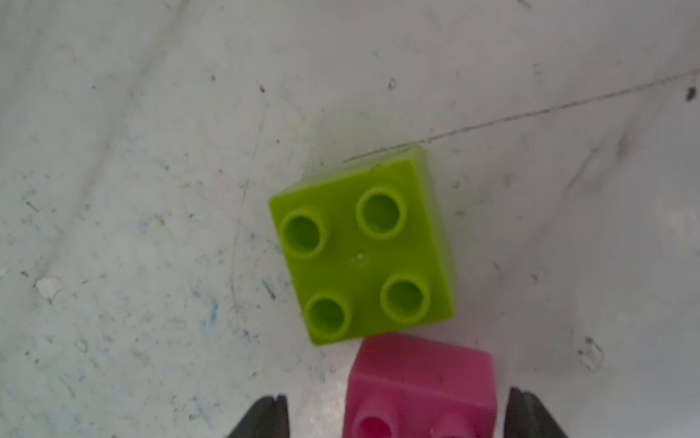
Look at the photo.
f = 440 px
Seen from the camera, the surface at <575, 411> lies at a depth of 11 cm.
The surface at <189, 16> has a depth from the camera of 11 cm.
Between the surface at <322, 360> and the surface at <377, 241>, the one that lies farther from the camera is the surface at <322, 360>.
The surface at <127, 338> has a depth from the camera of 14 cm.
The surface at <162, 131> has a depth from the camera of 12 cm.
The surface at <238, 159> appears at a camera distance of 11 cm.
